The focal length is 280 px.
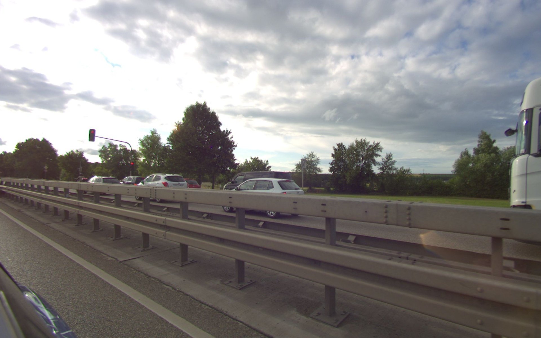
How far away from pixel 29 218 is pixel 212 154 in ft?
88.5

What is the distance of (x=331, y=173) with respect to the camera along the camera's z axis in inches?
3113

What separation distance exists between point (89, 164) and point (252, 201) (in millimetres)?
61075

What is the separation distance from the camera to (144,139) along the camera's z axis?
39.4 meters

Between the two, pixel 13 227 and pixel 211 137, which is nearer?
pixel 13 227

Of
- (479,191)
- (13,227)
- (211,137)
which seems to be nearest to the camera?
(13,227)

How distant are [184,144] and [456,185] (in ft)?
204

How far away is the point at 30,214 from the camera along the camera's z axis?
10312 millimetres

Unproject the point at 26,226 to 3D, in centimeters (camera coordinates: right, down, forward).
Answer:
(-675, 161, 791)

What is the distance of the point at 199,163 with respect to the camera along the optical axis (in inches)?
1454

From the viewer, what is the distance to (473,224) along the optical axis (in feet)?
34.5

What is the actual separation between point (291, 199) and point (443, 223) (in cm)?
571

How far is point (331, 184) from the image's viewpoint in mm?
76949

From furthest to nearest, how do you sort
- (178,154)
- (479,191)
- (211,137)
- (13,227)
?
(479,191)
(211,137)
(178,154)
(13,227)

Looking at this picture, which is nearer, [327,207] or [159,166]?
[327,207]

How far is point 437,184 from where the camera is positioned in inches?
2658

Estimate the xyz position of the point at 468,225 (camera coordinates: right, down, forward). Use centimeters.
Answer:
(724, 201, 1009)

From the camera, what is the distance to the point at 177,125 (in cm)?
3670

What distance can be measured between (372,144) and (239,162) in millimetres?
47061

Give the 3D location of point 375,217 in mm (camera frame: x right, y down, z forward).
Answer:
(4687, 2051, 12041)

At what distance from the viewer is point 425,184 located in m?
68.3

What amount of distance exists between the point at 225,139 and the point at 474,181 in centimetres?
5584

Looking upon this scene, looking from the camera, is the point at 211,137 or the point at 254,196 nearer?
the point at 254,196
